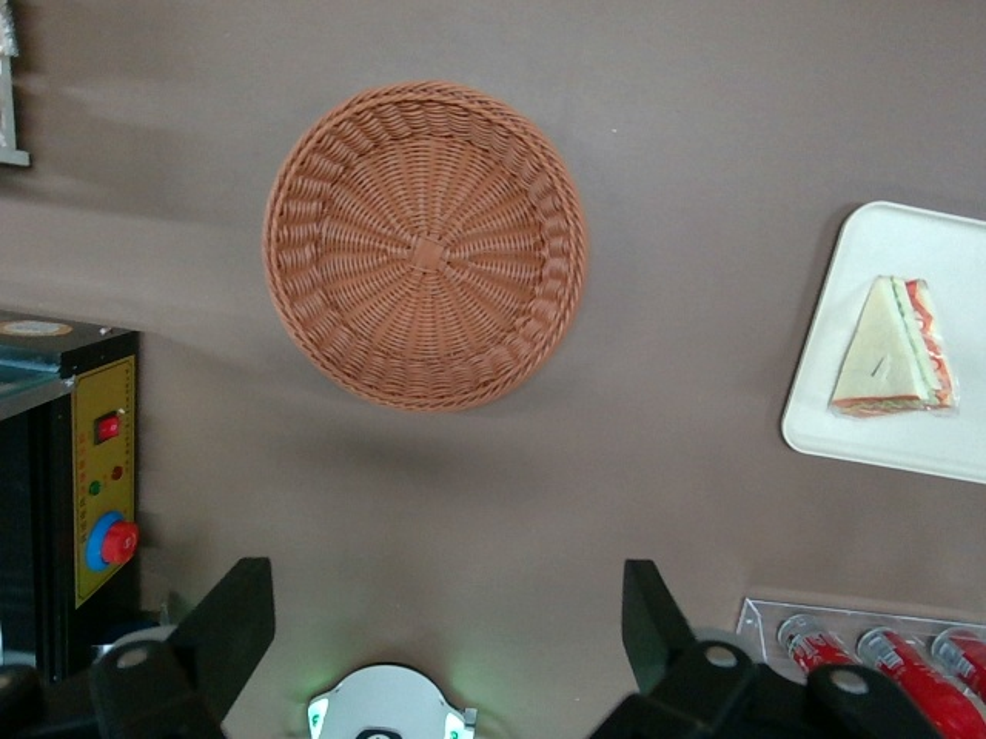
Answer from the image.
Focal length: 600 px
Pick the tray near (888, 237) as your reference: is the reddish-brown wicker basket near (425, 247) to the left or to the right in the frame?
left
Is the reddish-brown wicker basket near (425, 247) too wide for gripper fingers that max out at 40 centimeters? Return a boolean.
false
